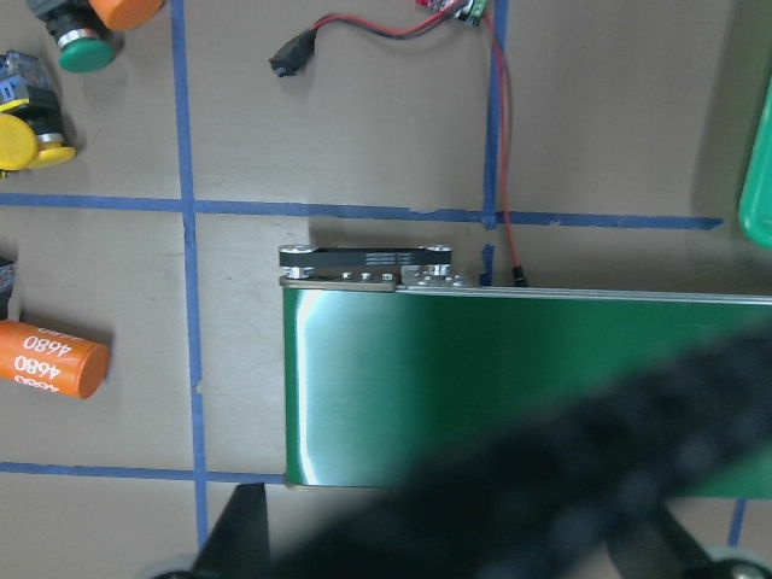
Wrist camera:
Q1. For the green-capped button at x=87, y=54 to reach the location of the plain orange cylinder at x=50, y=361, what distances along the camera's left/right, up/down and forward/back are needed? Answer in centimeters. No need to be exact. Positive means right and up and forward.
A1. -4, -23, 3

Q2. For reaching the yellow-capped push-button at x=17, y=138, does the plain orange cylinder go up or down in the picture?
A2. up

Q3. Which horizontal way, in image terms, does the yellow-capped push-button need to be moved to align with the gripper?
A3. right

